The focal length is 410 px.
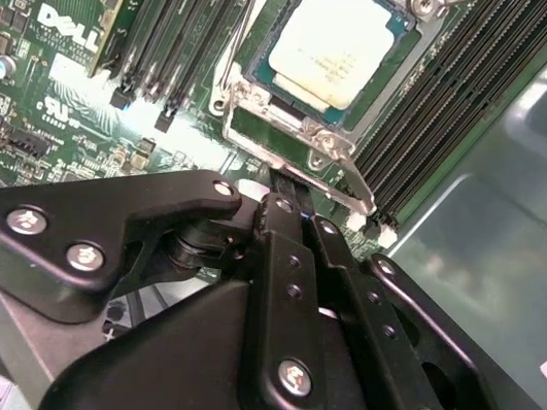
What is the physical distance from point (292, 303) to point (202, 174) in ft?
0.173

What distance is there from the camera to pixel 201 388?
0.201 feet

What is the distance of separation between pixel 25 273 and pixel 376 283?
78 millimetres

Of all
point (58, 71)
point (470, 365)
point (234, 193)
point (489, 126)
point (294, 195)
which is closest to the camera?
point (470, 365)

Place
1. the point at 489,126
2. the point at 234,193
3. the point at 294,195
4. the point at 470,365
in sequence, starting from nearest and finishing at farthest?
the point at 470,365 → the point at 234,193 → the point at 294,195 → the point at 489,126

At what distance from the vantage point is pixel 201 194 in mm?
107

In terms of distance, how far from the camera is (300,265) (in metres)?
0.095

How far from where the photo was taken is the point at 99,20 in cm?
17.0

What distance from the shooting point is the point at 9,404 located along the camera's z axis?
0.530ft

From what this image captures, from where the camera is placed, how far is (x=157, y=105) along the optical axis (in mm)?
189

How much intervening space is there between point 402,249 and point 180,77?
147 millimetres

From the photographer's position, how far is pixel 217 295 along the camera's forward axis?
8.2 cm

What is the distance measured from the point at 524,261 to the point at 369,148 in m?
0.083

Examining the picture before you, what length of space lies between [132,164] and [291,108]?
8.4 centimetres

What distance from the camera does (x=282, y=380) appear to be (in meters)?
0.062

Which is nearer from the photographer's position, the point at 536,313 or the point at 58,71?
the point at 536,313

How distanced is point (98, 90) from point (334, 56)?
10.9 centimetres

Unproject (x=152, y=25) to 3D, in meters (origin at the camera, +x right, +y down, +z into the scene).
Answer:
(-0.052, -0.077, 0.171)

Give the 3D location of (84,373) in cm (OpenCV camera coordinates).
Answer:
(-2.6, 2.3, 5.5)

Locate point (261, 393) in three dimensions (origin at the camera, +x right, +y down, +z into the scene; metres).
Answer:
(-0.002, 0.027, 0.059)

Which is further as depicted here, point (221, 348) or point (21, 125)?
point (21, 125)

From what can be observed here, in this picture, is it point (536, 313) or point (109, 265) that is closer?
point (109, 265)

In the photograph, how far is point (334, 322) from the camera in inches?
3.69
